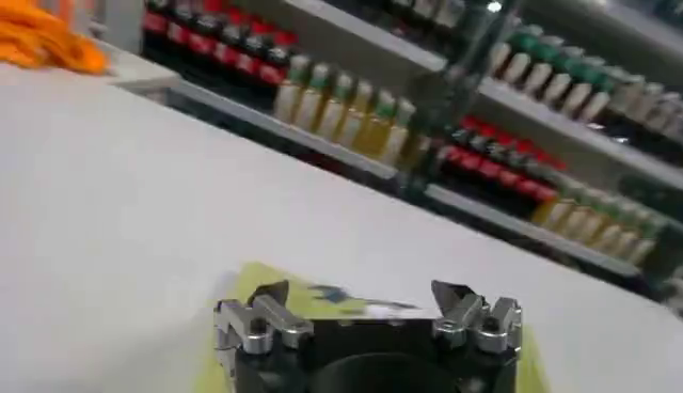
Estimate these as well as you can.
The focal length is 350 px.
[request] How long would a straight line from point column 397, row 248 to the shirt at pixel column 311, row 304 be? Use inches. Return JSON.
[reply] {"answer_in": 8.4}
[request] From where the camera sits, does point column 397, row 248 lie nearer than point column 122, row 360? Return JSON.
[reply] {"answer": false}
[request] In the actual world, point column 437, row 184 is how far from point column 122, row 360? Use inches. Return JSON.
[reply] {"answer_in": 42.1}
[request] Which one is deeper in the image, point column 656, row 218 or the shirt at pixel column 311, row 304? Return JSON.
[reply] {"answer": "point column 656, row 218"}
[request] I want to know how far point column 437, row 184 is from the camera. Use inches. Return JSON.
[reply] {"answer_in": 45.6}
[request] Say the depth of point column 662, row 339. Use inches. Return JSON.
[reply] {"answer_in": 22.7}
